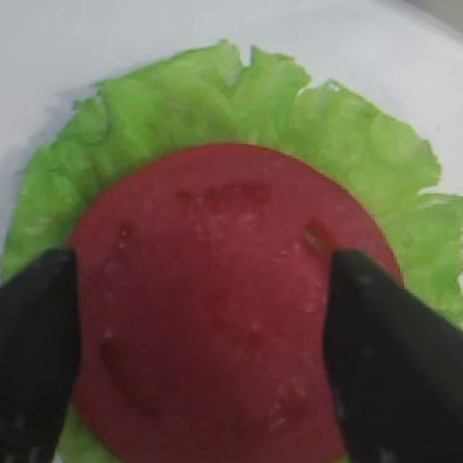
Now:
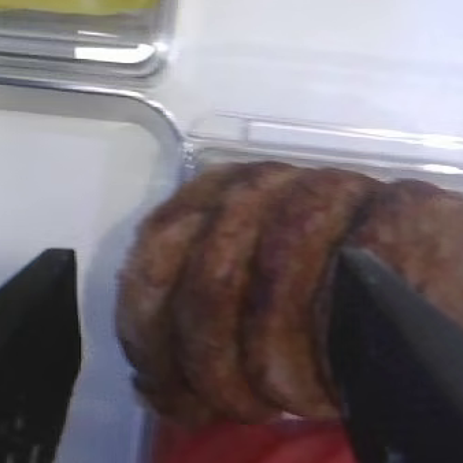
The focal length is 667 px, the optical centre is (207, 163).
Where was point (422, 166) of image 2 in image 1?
out of view
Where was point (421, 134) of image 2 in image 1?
out of view
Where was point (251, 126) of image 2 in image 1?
out of view
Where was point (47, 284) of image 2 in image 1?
on the gripper
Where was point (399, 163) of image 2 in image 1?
out of view
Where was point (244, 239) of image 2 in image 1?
out of view
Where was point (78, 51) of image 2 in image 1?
out of view
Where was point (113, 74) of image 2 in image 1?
out of view
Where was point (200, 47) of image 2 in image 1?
out of view
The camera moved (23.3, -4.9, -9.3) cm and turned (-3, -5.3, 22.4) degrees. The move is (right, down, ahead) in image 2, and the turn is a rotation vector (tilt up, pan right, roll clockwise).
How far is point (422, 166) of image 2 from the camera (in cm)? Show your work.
Same point in image 1: out of view, so can't triangulate
Depth by eye ≈ 25.2 cm
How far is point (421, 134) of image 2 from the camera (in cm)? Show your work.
Same point in image 1: out of view, so can't triangulate
Depth by eye ≈ 27.3 cm
